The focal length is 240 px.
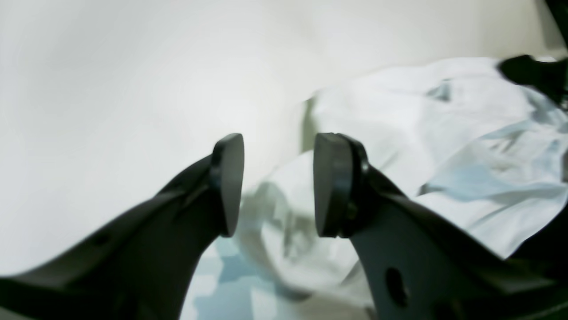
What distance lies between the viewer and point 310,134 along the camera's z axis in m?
0.23

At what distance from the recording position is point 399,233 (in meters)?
0.07

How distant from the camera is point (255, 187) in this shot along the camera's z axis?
0.681 feet

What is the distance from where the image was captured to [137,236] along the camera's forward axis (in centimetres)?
5.6

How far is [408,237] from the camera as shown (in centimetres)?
6.4

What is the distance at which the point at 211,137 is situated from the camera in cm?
20.3

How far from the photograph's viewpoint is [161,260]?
0.213ft
